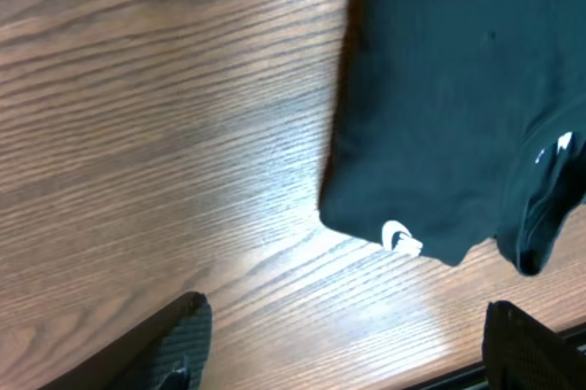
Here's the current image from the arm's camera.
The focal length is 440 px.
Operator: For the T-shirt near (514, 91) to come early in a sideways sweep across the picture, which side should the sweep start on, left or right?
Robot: Right
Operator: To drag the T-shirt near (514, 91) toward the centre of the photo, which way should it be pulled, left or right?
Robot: Left
